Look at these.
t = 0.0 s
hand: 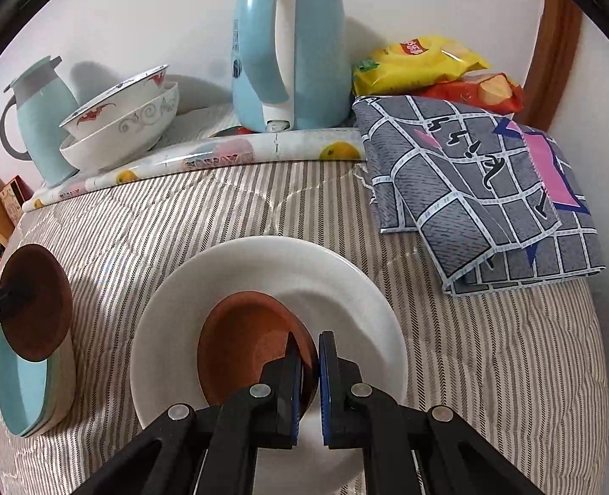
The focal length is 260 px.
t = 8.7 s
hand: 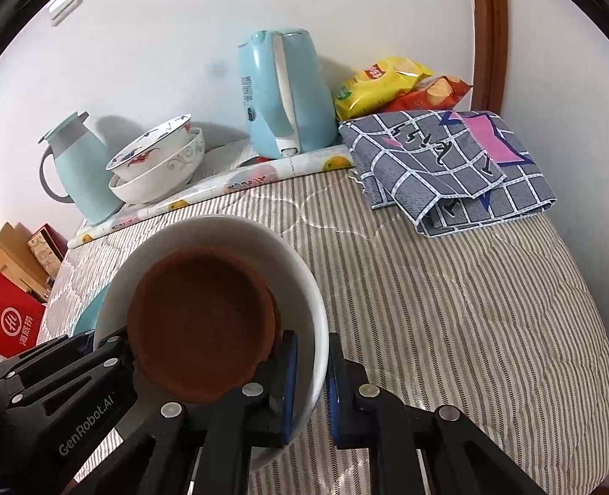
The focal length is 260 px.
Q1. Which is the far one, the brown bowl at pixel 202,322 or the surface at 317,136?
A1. Comparing the brown bowl at pixel 202,322 with the surface at 317,136, the object at greater depth is the surface at 317,136.

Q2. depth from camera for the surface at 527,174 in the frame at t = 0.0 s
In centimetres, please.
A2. The surface at 527,174 in the frame at t = 0.0 s lies at roughly 17.7 cm from the camera.

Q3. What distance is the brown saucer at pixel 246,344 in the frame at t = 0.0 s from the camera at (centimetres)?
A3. The brown saucer at pixel 246,344 in the frame at t = 0.0 s appears at a camera distance of 11.8 cm.

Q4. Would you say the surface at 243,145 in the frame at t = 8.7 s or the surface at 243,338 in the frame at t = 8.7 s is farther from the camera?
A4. Out of the surface at 243,145 in the frame at t = 8.7 s and the surface at 243,338 in the frame at t = 8.7 s, the one further from the camera is the surface at 243,145 in the frame at t = 8.7 s.

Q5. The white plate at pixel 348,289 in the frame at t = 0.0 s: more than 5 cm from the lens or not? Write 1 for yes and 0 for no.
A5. 1

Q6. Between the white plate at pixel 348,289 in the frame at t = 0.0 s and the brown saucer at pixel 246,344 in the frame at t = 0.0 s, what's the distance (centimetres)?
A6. The white plate at pixel 348,289 in the frame at t = 0.0 s and the brown saucer at pixel 246,344 in the frame at t = 0.0 s sit about 5.6 cm from each other.

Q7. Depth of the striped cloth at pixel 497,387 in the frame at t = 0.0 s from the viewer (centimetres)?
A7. Judging by eye, the striped cloth at pixel 497,387 in the frame at t = 0.0 s is 12.6 cm from the camera.

